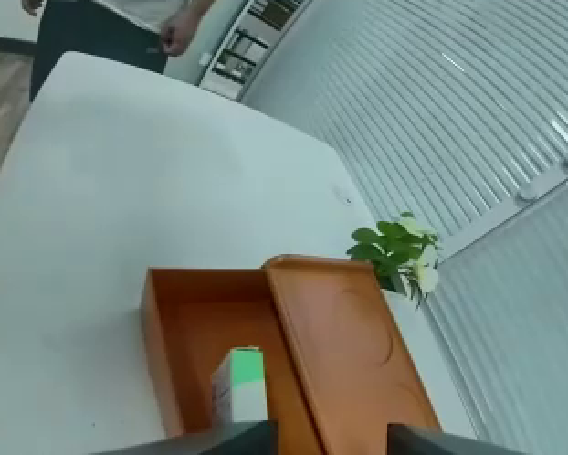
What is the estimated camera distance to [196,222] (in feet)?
1.140

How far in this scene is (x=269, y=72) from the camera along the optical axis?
1.126 meters

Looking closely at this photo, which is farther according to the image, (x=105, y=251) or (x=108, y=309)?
(x=105, y=251)

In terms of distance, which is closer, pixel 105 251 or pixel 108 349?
pixel 108 349

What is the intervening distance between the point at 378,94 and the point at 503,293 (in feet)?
1.797

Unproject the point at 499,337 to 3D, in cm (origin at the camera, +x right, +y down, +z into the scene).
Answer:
(36.1, 17.1, 35.1)

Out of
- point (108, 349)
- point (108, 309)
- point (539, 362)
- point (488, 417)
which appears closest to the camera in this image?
point (108, 349)

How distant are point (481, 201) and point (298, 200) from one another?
331 millimetres

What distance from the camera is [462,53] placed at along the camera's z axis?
0.494m

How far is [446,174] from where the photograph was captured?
48.9cm

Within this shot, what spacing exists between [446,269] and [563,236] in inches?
8.33

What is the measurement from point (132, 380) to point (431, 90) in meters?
0.710

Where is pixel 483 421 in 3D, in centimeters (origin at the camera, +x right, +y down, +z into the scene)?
(35.0, 33.3, 32.9)

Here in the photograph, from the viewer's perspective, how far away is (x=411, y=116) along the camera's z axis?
57.4 cm

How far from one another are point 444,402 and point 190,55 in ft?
7.411

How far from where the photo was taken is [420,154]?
54.1 cm

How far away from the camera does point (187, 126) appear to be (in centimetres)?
46.1

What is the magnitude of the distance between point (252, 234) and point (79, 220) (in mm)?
210

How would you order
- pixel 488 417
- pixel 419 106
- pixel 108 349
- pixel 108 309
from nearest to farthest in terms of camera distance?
pixel 108 349 → pixel 108 309 → pixel 488 417 → pixel 419 106

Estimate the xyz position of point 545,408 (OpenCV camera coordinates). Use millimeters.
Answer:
(414, 271, 256)

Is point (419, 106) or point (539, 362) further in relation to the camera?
point (419, 106)

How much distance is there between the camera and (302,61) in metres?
0.955

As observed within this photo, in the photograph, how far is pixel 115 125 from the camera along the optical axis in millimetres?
382
